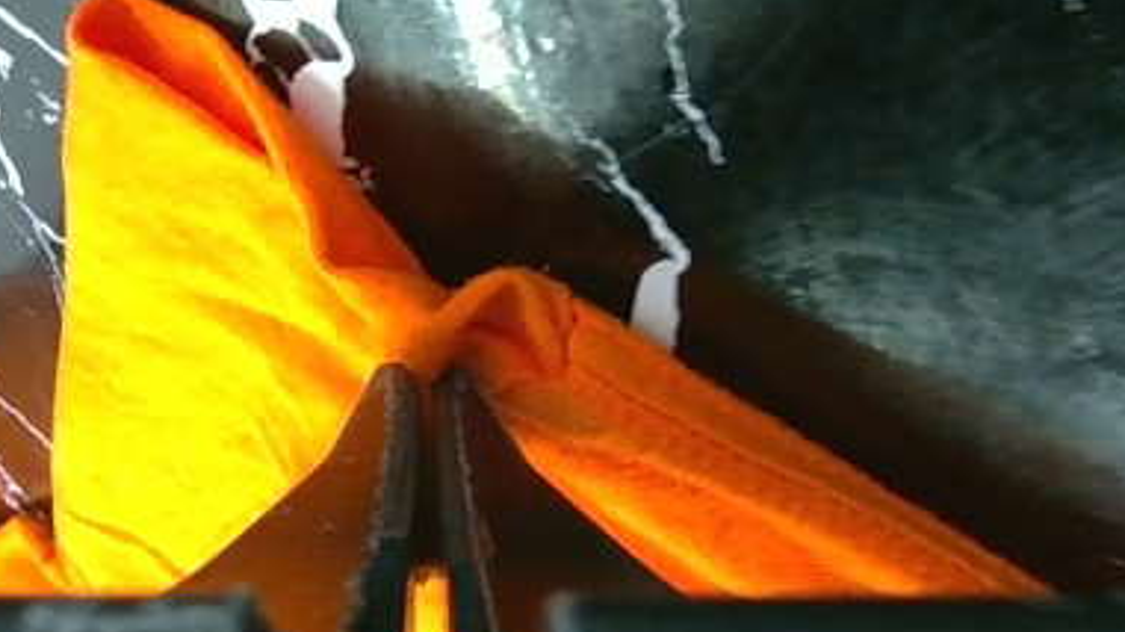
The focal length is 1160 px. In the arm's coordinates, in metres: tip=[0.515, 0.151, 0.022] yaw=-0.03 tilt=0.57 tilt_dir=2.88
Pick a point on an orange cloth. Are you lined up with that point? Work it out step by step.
Orange cloth: at (243, 287)
Where the gripper would land: (471, 337)
Error right in the image ≈ -0.032 m
Error up in the image ≈ -0.001 m
Image right, in the arm's axes = (cos(yaw), sin(yaw)) = (cos(-0.03), sin(-0.03)) = (1.000, -0.030)
Image up, in the arm's axes = (-sin(yaw), cos(yaw)) = (0.030, 1.000)
Move = error right × image right + error up × image up = -0.032 × (1.000, -0.030) + (-0.001) × (0.030, 1.000) = (-0.032, 0.000) m
New position = tip + move = (0.515, 0.151) + (-0.032, 0.000) = (0.483, 0.151) m
Length of the move = √((-0.032)² + 0.000²) = 0.032 m
Lined up (within 0.02 m)? 0.032 ≥ 0.02, so no
